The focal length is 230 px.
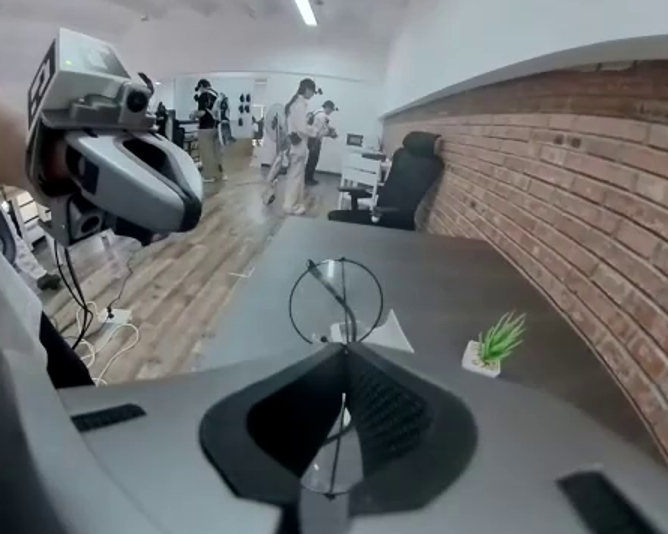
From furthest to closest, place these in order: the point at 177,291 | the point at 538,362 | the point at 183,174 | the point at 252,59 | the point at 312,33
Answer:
the point at 252,59, the point at 312,33, the point at 177,291, the point at 538,362, the point at 183,174

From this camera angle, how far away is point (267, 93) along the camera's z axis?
366.4 centimetres

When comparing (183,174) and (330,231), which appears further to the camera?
(330,231)

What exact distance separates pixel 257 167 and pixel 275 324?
5.369 metres

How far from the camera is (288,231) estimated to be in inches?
27.41

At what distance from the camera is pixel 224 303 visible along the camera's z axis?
1429 mm

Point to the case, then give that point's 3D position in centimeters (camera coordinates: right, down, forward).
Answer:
[395,338], at (9.9, 11.8, 35.9)

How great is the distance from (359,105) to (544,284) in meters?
4.493

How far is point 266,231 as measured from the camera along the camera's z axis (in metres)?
2.344

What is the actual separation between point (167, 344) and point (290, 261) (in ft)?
3.503

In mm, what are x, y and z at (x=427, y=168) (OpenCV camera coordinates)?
(642, -664, 1378)

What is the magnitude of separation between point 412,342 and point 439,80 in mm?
1590

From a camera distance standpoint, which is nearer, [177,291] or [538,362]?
[538,362]

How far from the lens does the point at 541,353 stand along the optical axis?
36.4cm

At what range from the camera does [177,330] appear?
1.179 metres

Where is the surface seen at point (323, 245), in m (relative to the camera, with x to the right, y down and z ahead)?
(-0.031, -0.063, 0.655)

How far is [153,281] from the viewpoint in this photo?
57.18 inches

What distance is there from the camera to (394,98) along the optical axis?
2.465 m
